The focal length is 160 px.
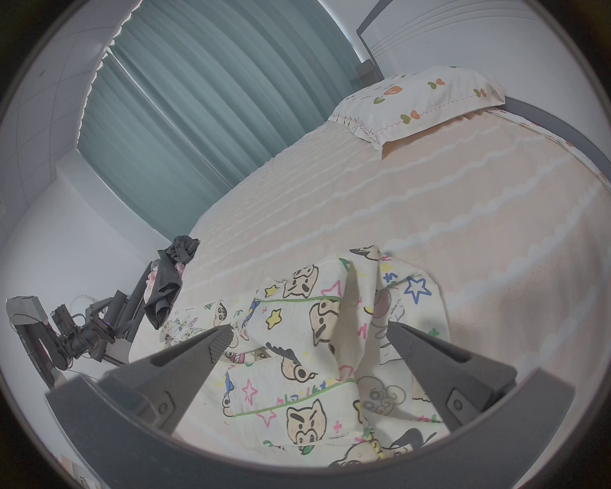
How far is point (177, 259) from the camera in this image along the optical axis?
694 millimetres

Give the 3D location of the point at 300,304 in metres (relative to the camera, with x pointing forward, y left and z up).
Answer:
(0.144, 0.004, -0.053)

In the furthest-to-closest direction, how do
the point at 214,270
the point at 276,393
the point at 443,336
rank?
the point at 214,270 > the point at 276,393 > the point at 443,336

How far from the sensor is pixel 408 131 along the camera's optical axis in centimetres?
26.1

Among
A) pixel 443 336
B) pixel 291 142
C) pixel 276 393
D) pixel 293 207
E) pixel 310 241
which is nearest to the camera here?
pixel 443 336

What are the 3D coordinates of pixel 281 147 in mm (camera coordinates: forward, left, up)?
(1385, 223, 907)

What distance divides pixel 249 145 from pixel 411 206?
1602 millimetres

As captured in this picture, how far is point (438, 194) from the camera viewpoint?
174mm

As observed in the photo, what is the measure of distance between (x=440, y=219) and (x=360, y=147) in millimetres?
324

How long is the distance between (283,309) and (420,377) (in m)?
0.126

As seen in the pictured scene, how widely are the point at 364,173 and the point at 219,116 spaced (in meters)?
1.576

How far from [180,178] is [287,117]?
1.351m

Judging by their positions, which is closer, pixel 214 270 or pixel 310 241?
pixel 310 241

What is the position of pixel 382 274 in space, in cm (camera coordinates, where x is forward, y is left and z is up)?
(13.6, -6.8, -2.5)

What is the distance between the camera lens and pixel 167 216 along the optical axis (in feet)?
6.206

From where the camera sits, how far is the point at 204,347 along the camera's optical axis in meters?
0.060

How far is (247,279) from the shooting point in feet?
1.004

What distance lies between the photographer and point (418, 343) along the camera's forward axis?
60 mm

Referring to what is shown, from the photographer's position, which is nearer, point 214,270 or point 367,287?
point 367,287

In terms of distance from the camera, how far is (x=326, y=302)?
12.6 centimetres

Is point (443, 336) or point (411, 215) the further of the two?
point (411, 215)

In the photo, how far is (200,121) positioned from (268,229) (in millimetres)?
1600

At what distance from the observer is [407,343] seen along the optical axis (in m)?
0.069
